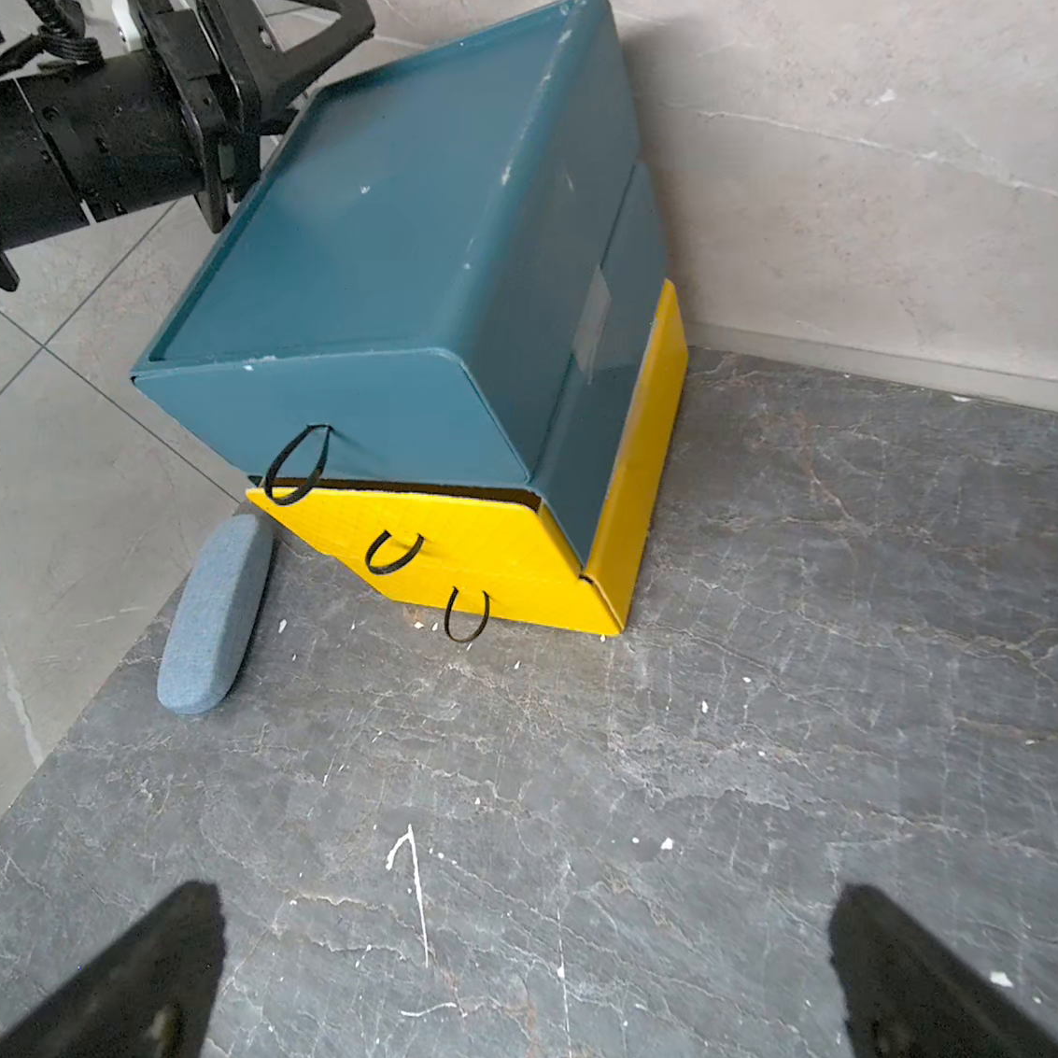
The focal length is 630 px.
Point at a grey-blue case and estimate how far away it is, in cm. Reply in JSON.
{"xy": [216, 614], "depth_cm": 48.1}
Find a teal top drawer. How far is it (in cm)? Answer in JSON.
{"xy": [412, 246], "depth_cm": 24.7}
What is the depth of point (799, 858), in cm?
29.4
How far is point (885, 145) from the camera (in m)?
0.318
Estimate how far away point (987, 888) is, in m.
0.264
